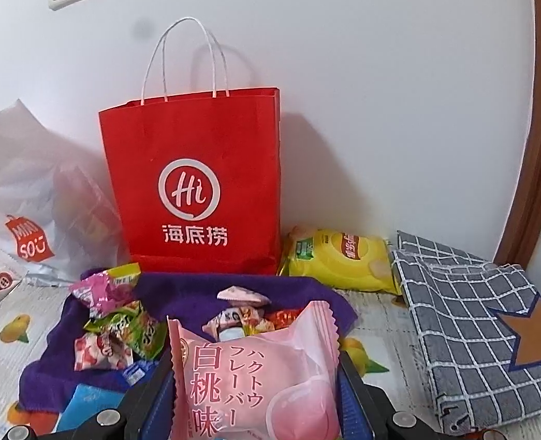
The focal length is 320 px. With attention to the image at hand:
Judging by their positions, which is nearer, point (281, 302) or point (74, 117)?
point (281, 302)

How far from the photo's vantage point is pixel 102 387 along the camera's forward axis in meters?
0.283

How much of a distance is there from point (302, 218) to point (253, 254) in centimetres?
14.5

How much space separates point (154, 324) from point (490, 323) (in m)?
0.457

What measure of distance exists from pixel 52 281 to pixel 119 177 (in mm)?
241

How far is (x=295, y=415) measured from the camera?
0.267 feet

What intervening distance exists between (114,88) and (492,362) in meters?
0.668

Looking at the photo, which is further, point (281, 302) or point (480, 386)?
point (281, 302)

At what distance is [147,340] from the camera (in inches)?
12.90

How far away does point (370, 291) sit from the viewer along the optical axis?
1.478 ft

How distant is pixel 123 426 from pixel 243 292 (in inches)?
12.37

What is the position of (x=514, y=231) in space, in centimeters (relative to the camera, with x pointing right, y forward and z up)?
(46.6, 48.2, 0.1)

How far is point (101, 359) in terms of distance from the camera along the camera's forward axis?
0.300 m

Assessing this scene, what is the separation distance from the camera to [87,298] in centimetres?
34.2

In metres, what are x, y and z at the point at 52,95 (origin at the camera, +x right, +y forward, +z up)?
(-0.381, 0.447, 0.244)

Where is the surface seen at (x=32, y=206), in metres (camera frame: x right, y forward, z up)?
(-0.334, 0.363, 0.036)

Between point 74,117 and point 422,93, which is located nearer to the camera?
point 422,93

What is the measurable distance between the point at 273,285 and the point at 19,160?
1.316 feet

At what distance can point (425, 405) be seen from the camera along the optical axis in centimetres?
27.6

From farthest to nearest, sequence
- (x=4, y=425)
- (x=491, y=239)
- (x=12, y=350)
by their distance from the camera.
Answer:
(x=491, y=239)
(x=12, y=350)
(x=4, y=425)

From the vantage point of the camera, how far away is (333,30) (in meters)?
0.404

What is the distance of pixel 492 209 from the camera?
501 mm

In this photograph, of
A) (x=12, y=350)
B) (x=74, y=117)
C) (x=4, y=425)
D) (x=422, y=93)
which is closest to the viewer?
(x=4, y=425)
